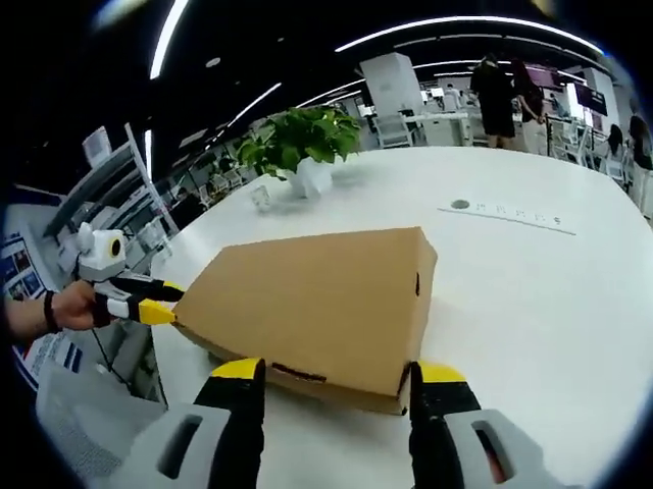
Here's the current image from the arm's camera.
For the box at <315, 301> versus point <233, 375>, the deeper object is the box at <315, 301>.
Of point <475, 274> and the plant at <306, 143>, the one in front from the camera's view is point <475, 274>.
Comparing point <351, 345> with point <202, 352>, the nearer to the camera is point <351, 345>.
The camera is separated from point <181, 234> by 110.9 cm.
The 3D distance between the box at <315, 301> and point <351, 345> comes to 4.8 cm.
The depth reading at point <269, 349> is 12.9 cm.
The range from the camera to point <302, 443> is 14.3 cm.
